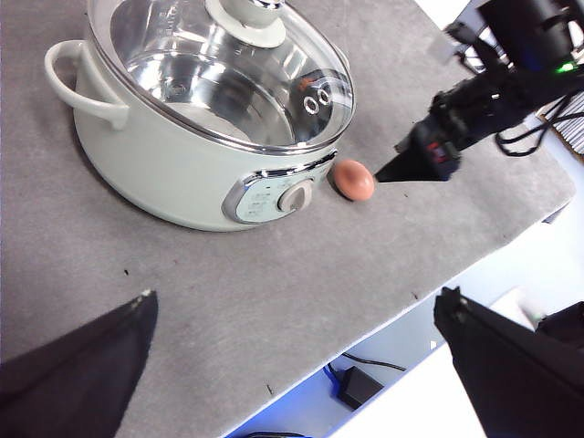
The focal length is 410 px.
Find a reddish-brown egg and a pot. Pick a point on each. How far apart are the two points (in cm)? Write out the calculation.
Reddish-brown egg: pixel (353, 180), depth ~ 52.4 cm
Pot: pixel (213, 105), depth ~ 48.9 cm
Offset across the image ~ 18.9 cm
Depth offset = 52.4 - 48.9 = 3.5 cm
Total distance = sqrt(offset across the image**2 + depth offset**2) = sqrt(18.9**2 + 3.5**2) = 19.2 cm
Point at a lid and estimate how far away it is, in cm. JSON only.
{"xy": [250, 78], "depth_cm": 47.4}
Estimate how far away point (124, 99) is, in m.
0.298
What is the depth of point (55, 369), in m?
0.084
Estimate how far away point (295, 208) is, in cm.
38.5
